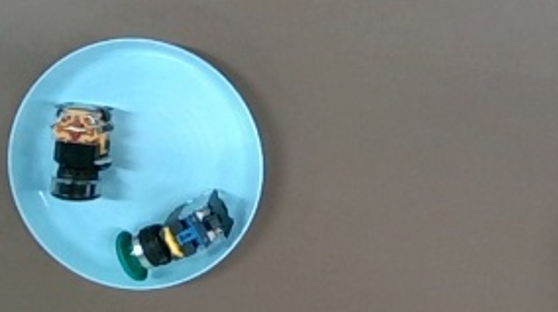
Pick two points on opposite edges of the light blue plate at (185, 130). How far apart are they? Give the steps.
Actual size: about 18.5 cm
Opposite edges: (8, 164), (262, 164)
Size in pixels = 262 - 8 = 254 px
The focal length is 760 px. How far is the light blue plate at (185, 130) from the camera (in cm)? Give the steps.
Depth = focal length * actual size / size in pixels = 760 * 18.5 / 254 = 55.4 cm
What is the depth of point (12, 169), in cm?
55.1
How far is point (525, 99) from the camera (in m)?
0.554
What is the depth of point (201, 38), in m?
0.555
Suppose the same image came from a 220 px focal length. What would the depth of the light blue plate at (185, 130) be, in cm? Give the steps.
Depth = focal length * actual size / size in pixels = 220 * 18.5 / 254 = 16.0 cm
